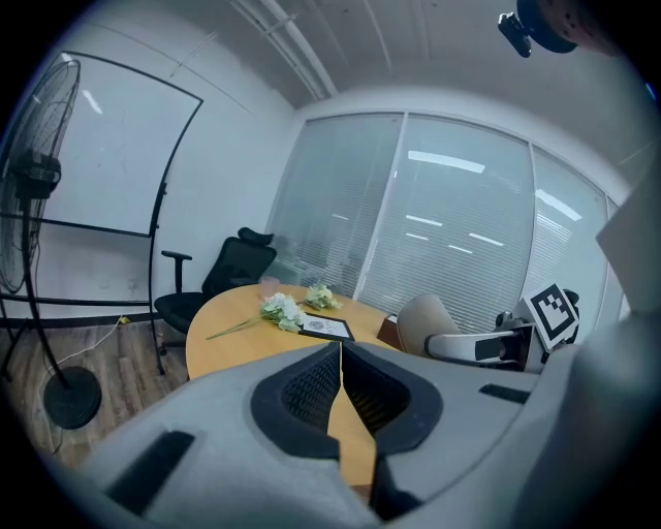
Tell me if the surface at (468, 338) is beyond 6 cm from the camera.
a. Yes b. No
a. Yes
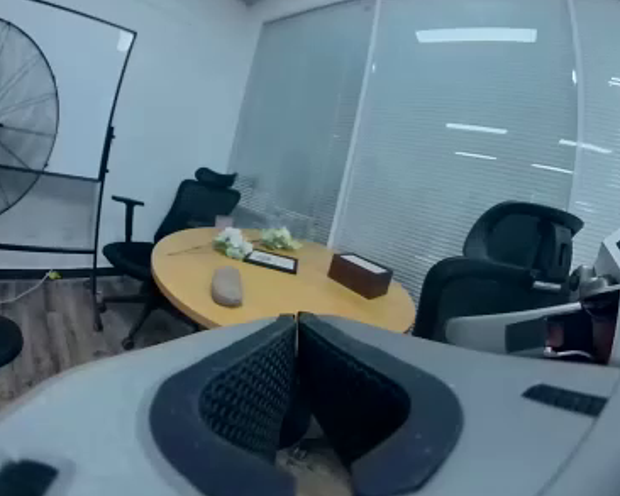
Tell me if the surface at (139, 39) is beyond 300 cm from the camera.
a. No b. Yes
a. No
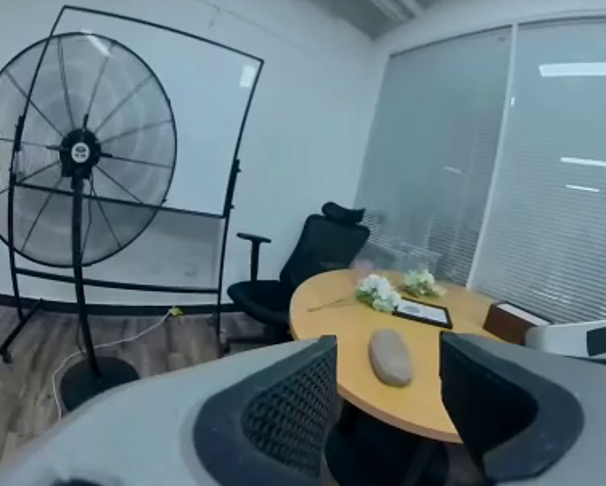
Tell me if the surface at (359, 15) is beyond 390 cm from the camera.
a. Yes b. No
b. No
